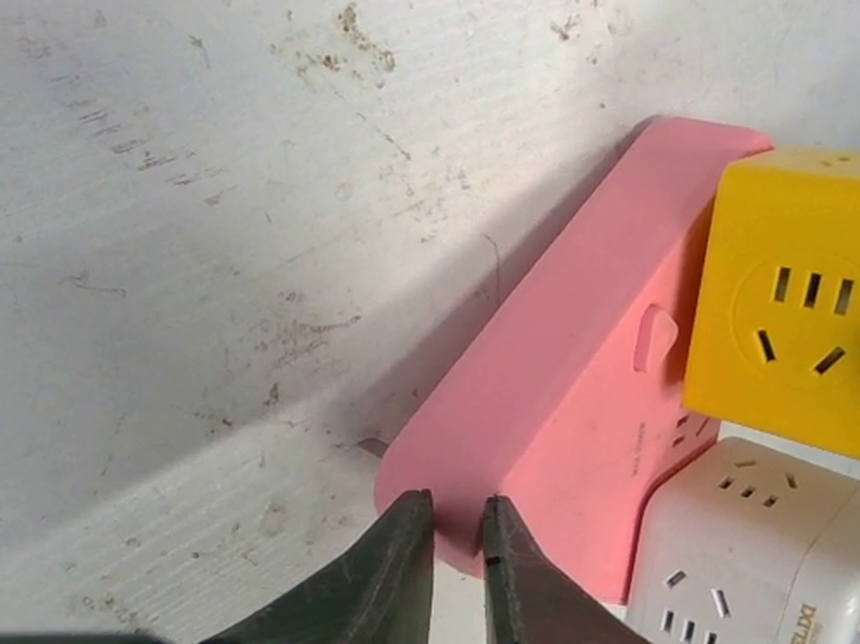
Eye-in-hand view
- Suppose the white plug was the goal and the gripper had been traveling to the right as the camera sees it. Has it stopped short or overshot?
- stopped short
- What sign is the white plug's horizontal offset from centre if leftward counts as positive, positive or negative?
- negative
